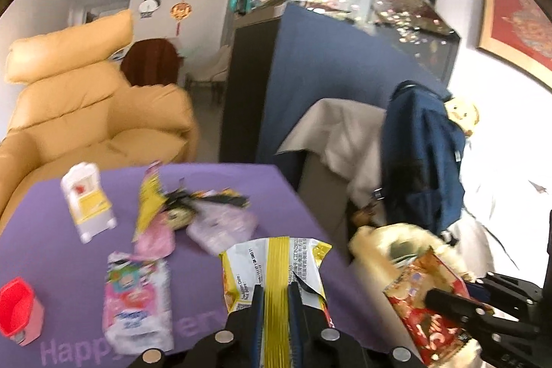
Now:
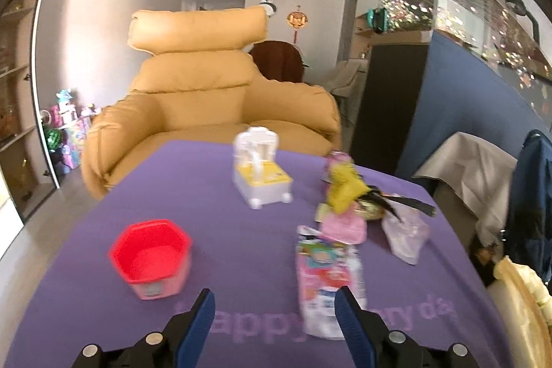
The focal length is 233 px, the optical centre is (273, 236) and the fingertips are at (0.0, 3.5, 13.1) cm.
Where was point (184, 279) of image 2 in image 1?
[41, 323]
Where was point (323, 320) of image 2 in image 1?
[126, 339]
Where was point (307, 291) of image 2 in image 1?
[110, 317]
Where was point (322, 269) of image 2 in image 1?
[125, 292]
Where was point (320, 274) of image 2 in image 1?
[123, 298]
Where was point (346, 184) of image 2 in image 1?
[146, 201]
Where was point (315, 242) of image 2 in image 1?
[124, 266]
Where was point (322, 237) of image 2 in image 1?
[131, 258]
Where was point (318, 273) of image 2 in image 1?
[122, 297]
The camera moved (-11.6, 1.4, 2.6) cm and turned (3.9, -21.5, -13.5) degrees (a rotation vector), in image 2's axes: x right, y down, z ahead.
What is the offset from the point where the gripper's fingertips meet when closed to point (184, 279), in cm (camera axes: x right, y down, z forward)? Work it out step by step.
Same point in image 1: (41, 323)
Lens distortion: too large to triangulate
Depth ~ 18.1 cm
Right of the camera ~ -7.3 cm
Down from the camera ~ 3.6 cm
From the fingertips = (right, down, depth) - fingertips = (-7.3, 3.6, 18.1) - (0.0, 3.5, 13.1) = (-7.3, 0.1, 5.0) cm
Between the fingers? no
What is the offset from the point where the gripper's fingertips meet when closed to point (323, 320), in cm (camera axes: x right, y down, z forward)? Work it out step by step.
Same point in image 1: (126, 339)
Lens distortion: too large to triangulate
Depth ~ 15.9 cm
Right of the camera ~ 3.7 cm
Down from the camera ~ 6.1 cm
From the fingertips = (right, down, depth) - fingertips = (3.7, 6.1, 15.9) - (0.0, 3.5, 13.1) = (3.7, 2.6, 2.8) cm
Between the fingers? no
